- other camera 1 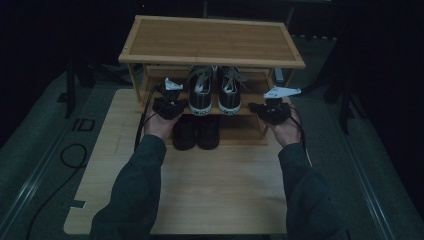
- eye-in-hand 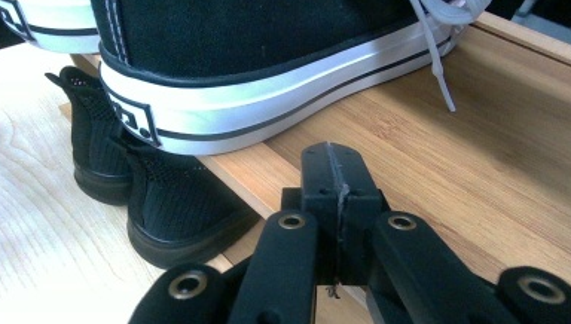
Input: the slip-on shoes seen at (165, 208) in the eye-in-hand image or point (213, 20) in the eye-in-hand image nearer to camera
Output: Point (213, 20) in the eye-in-hand image is closer to the camera.
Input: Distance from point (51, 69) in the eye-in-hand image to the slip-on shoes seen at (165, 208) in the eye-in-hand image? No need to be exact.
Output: Roughly 353 mm.
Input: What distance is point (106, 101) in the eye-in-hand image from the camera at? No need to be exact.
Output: 245 mm or so.
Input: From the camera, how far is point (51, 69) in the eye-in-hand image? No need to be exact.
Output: Roughly 447 mm.
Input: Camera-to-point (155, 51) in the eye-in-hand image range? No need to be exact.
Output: That's 97 mm.
